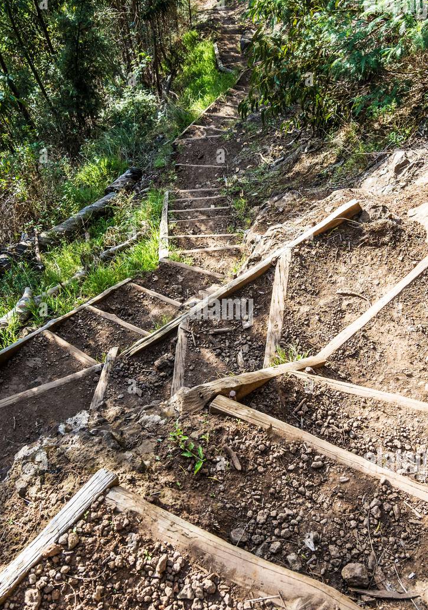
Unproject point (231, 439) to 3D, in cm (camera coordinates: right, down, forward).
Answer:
(9, 71, 224)

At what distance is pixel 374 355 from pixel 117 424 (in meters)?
1.80

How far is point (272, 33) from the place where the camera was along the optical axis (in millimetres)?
6382

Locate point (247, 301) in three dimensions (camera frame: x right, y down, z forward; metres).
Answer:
(0.29, -0.02, 3.73)

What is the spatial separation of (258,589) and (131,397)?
202 centimetres

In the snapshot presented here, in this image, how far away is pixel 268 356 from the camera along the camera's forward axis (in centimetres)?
311

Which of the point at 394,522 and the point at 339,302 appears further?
the point at 339,302

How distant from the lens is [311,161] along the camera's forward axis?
6276 millimetres

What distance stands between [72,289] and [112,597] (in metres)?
4.45

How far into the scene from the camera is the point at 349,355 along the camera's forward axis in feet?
9.83

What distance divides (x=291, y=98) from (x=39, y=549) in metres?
6.13

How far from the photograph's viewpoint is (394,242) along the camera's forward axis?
380cm

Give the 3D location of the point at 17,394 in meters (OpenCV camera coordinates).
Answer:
(-1.74, 0.80, 3.79)

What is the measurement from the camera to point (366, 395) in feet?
8.78

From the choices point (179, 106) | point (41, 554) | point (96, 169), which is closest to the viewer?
point (41, 554)

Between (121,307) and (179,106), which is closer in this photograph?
(121,307)

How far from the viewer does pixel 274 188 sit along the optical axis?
6443mm

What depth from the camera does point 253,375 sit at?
8.64 ft

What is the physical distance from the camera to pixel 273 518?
196 cm

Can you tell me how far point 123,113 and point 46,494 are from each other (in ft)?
31.1

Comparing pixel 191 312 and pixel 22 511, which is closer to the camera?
pixel 22 511

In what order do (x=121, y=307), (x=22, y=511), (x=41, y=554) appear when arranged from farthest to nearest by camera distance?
(x=121, y=307) → (x=22, y=511) → (x=41, y=554)

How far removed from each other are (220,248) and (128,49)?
7991mm
